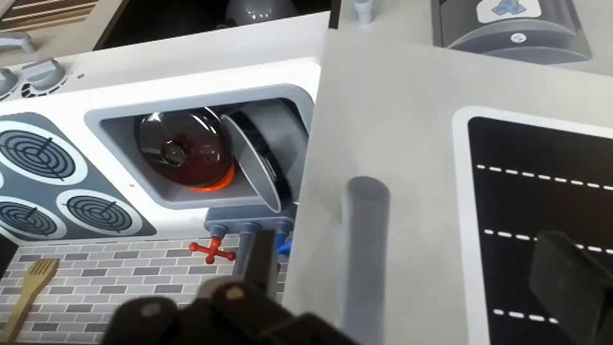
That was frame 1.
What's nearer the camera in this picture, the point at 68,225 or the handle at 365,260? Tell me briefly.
The handle at 365,260 is nearer the lens.
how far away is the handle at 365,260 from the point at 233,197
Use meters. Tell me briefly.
Best guess: 0.449m.
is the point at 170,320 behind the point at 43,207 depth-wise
no
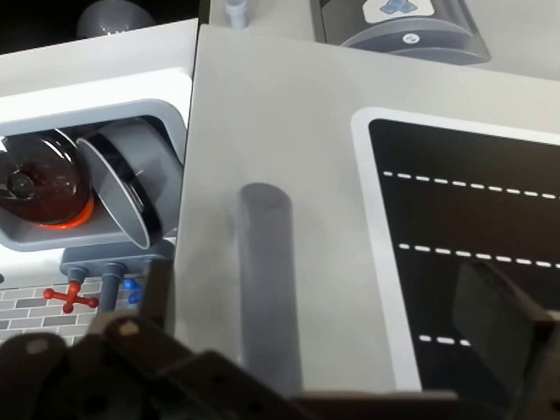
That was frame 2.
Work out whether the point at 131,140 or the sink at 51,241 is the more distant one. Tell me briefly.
I'd go with the sink at 51,241.
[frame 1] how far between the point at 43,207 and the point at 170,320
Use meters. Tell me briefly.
I get 0.677m.
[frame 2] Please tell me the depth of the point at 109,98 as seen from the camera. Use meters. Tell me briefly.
Looks like 0.412m.
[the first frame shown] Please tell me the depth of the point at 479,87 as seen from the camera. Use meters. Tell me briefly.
I'd say 0.279m.
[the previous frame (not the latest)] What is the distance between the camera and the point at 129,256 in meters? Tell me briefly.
Somewhere near 0.713m.
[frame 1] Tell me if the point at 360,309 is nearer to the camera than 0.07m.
no
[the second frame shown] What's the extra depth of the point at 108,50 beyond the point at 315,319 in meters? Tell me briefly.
It's 0.269m deeper.
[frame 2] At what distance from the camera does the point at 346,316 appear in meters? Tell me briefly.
About 0.185m.
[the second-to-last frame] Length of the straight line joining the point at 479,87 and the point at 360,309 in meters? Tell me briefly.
roughly 0.176m
